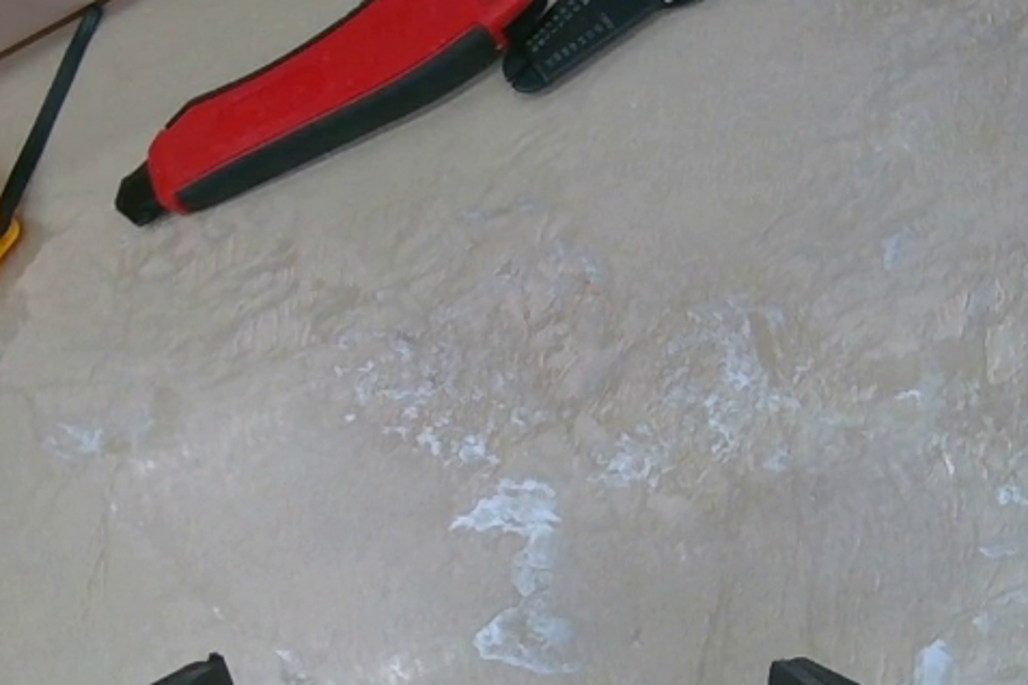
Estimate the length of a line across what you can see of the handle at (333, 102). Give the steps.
Real size ~ 3.4 cm
Opposite edges: (298, 48), (356, 138)
Size in the image = sqrt((356 - 298)**2 + (138 - 48)**2) = 107 px
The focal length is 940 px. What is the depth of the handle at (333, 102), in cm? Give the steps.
Depth = focal length * real size / size in the image = 940 * 3.4 / 107 = 29.9 cm
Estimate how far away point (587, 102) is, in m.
0.293
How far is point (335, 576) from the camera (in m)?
0.299
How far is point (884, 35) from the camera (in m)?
0.273
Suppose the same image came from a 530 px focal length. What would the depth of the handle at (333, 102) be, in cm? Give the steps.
Depth = focal length * real size / size in the image = 530 * 3.4 / 107 = 16.8 cm
